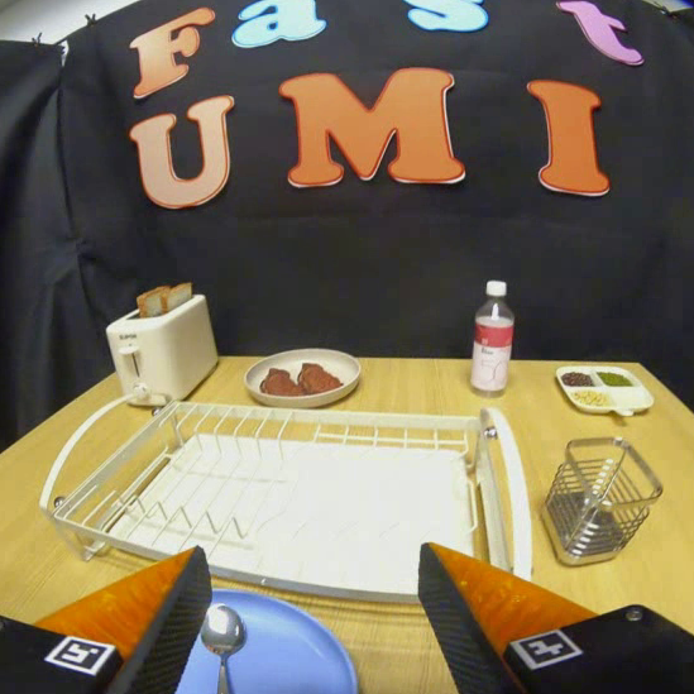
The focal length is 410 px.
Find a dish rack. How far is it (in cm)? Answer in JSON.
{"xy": [312, 493], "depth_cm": 40.5}
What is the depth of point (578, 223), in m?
0.593
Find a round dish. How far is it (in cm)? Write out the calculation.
Position in the image: (334, 360)
Edges: (244, 377), (359, 377)
Apparent size = 359 - 244 = 115 px
True size: about 19.1 cm
Distance = focal length * true size / apparent size = 410 * 19.1 / 115 = 68.1 cm
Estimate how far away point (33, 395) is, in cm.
81.2
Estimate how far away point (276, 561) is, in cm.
32.0
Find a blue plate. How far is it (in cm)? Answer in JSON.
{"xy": [295, 689], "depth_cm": 19.2}
